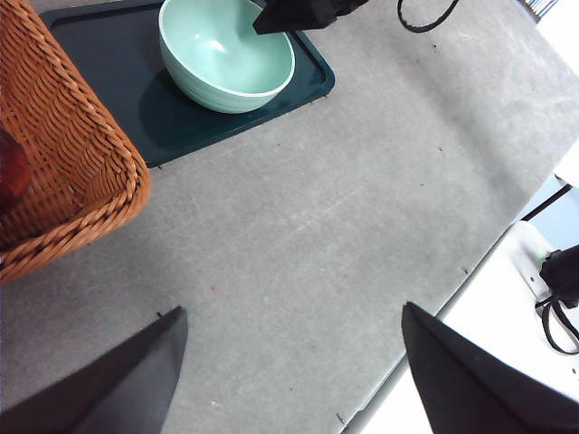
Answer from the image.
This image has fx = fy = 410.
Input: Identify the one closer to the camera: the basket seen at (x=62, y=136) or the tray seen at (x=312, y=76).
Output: the basket
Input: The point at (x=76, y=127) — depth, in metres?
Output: ~0.277 metres
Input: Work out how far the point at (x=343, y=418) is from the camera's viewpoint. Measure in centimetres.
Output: ~32.4 centimetres
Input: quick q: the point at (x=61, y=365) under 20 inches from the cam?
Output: yes
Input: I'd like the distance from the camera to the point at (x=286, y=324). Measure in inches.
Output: ~13.2 inches
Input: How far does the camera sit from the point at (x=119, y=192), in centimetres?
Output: ~26.1 centimetres
